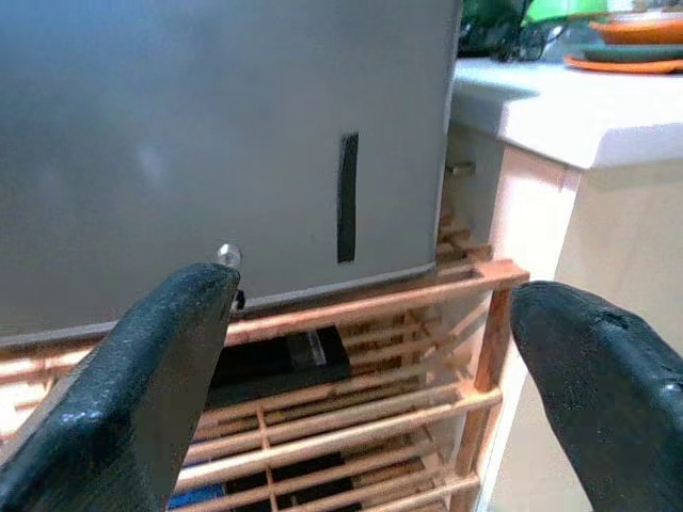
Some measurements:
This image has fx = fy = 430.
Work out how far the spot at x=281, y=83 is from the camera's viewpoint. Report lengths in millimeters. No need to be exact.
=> 294 millimetres
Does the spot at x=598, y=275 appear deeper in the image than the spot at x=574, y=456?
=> Yep
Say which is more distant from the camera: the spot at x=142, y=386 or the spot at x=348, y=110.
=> The spot at x=348, y=110
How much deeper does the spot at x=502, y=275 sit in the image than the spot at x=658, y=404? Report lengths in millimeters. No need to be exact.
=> 366 millimetres
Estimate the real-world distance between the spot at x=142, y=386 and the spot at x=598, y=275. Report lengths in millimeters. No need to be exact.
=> 466 millimetres
